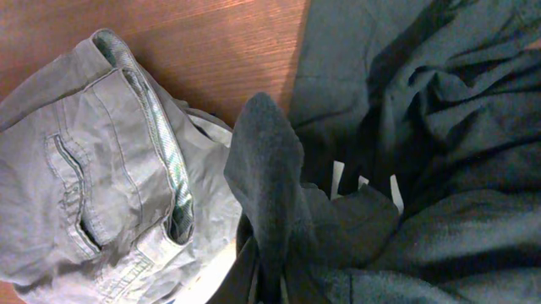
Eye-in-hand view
(1) Which is at less depth: the surface at 527,147 or the surface at 133,63?
Solution: the surface at 527,147
(2) At what distance from the camera does the shirt at 94,169 appear?
Solution: 0.257 m
(3) how far away is the surface at 46,162 from the camera in this shot
Solution: 0.264 m
(4) Tell me the distance from the viewpoint to the surface at 446,17.
Solution: 0.239 m
(5) Please report the distance between the lens and the surface at 93,164.
Solution: 0.258 m
(6) the depth at the surface at 370,49?
Solution: 0.267 m
